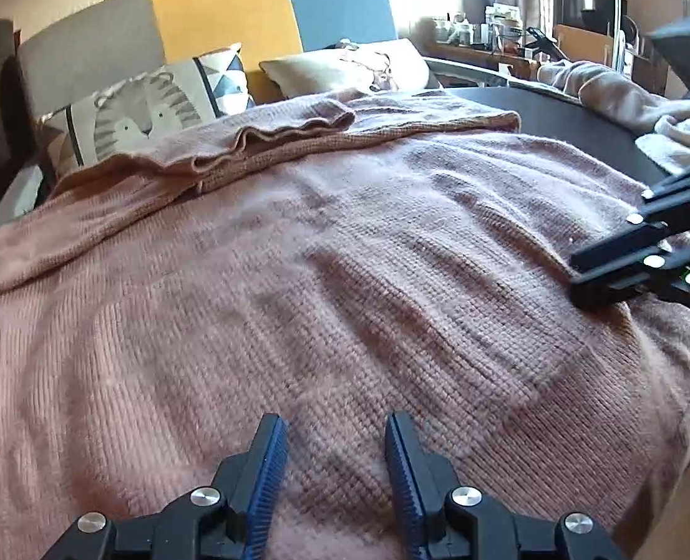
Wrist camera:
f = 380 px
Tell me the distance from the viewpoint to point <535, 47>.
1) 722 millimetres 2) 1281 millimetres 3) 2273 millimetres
2)

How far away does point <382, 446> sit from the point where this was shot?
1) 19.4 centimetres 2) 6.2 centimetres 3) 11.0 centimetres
3)

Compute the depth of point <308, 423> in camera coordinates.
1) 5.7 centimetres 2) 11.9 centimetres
2)

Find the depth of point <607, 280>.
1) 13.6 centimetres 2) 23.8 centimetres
1)

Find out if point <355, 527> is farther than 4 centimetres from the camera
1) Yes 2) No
1)

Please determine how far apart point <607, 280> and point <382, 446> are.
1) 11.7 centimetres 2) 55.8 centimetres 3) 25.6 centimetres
1)

